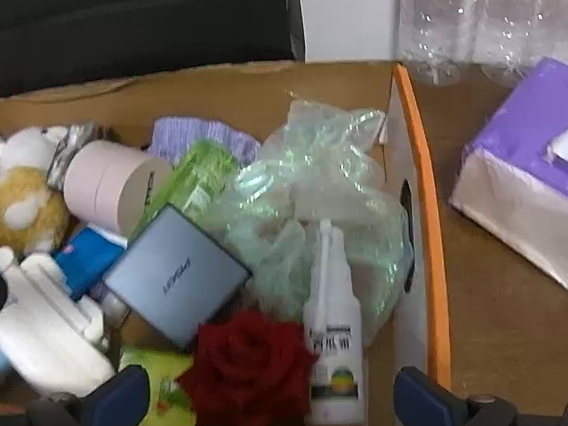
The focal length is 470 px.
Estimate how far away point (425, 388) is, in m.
0.115
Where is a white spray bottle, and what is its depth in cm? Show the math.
Location: (333, 324)
Edge pixels: (304, 325), (361, 324)
Apparent size = sqrt((361 - 304)^2 + (325 - 324)^2) = 57 px
Real size: about 2.7 cm
Distance from the camera = focal length * real size / apparent size = 470 * 2.7 / 57 = 22.3 cm
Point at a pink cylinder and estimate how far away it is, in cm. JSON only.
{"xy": [114, 188], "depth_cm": 25.6}
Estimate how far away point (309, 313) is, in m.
0.216
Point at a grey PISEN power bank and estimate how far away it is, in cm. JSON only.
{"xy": [177, 277], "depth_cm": 22.8}
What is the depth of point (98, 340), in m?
0.227
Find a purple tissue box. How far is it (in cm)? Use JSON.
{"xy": [554, 175], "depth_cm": 21.0}
